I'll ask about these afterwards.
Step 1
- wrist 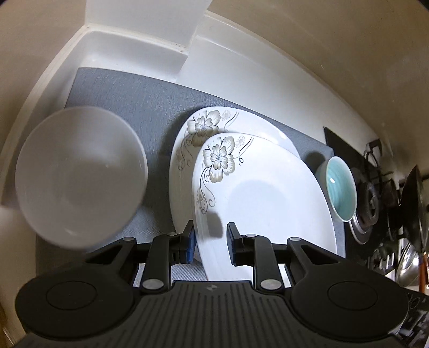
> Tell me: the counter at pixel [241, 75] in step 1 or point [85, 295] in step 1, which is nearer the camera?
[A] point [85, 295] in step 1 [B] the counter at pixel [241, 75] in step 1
[A]
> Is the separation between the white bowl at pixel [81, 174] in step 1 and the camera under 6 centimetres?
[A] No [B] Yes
[A]
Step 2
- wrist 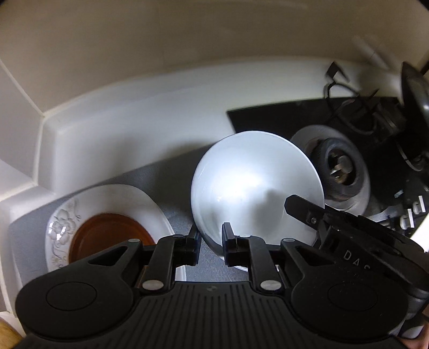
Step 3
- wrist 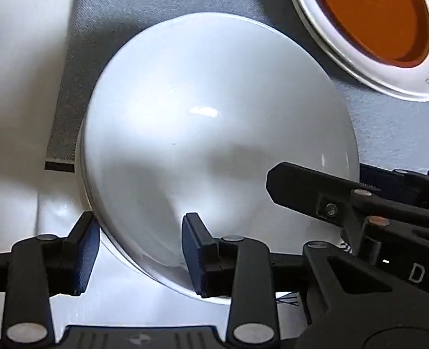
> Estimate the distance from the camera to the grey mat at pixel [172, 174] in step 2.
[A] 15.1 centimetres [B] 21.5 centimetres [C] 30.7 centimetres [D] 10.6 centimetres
[C]
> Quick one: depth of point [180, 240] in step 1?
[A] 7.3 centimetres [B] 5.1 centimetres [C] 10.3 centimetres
[C]
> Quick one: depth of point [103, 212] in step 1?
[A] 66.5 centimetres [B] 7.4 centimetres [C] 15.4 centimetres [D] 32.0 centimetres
[C]
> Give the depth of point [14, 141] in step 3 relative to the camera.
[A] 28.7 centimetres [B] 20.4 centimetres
[B]
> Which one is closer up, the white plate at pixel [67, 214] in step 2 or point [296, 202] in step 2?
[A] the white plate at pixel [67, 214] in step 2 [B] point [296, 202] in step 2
[B]
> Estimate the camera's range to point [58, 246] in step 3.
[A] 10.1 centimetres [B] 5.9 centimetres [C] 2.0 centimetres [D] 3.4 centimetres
[A]
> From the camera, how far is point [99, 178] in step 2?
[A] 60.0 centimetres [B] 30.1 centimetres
[B]
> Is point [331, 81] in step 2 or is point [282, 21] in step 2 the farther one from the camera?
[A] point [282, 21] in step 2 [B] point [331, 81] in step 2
[B]
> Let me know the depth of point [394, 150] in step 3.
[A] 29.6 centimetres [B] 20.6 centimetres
[A]
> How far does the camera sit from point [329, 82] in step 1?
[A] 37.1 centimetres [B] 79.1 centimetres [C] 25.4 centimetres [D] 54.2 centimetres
[A]
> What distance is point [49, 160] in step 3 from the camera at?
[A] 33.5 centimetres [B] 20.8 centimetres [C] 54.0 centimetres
[B]
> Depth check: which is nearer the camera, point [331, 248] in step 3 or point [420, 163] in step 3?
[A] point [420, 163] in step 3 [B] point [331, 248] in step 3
[B]
